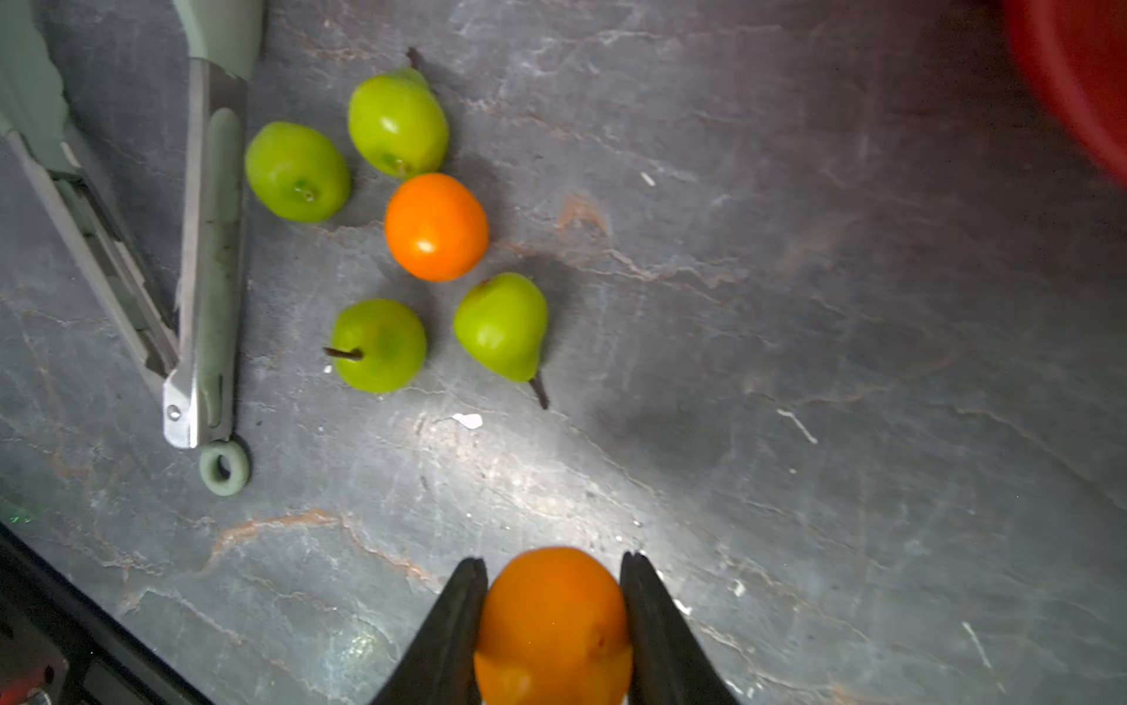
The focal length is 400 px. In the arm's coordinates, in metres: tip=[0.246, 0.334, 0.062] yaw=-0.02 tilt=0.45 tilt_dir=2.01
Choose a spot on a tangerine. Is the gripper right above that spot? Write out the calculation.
Tangerine: pixel (553, 654)
Spot straight below the gripper: (555, 577)
Offset right in the picture ≈ 0.005 m
Offset up in the picture ≈ 0.001 m
Picture right, in the arm's axes = (cos(yaw), sin(yaw)) = (cos(-0.02), sin(-0.02)) = (1.000, -0.020)
Picture up, in the arm's axes = (-sin(yaw), cos(yaw)) = (0.020, 1.000)
Move = offset right × picture right + offset up × picture up = 0.005 × (1.000, -0.020) + 0.001 × (0.020, 1.000) = (0.005, 0.001) m
Target = tip + move = (0.246, 0.334) + (0.005, 0.001) = (0.251, 0.335) m
Distance to move = √(0.005² + 0.001²) = 0.005 m
Lined up (within 0.02 m)? 0.005 < 0.02, so yes
